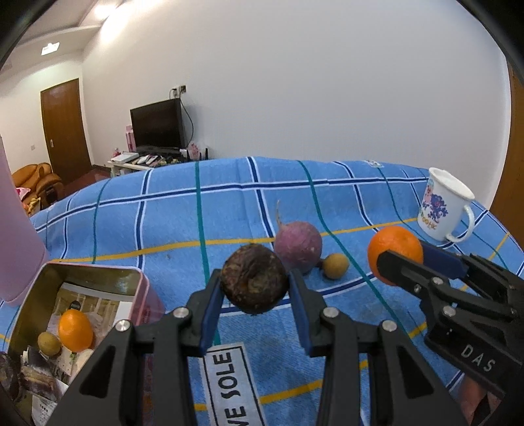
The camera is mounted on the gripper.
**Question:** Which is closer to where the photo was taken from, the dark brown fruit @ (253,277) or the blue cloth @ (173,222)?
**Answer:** dark brown fruit

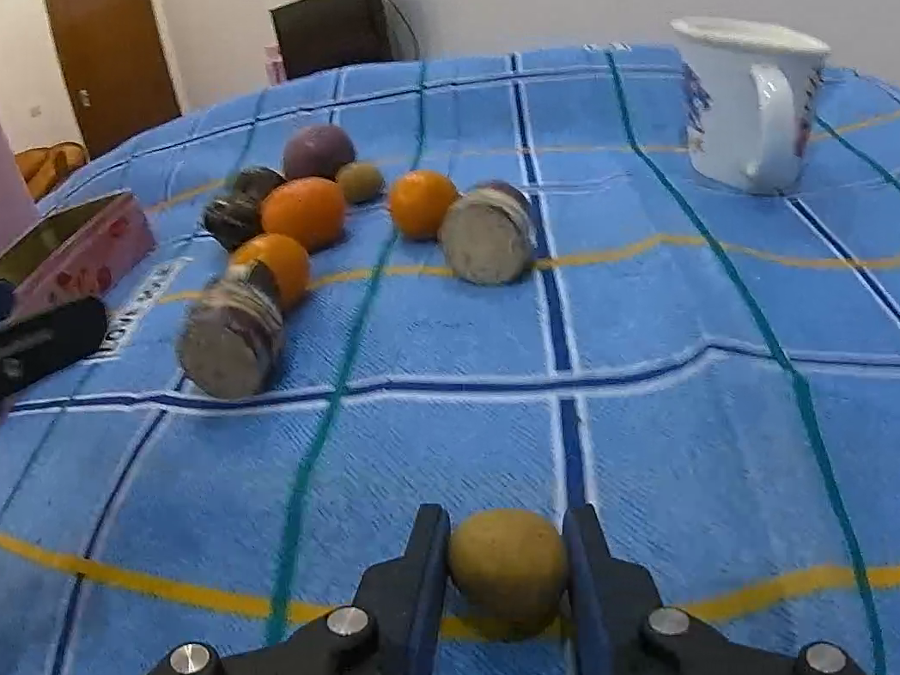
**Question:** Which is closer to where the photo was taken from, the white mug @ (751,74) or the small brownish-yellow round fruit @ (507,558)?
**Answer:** small brownish-yellow round fruit

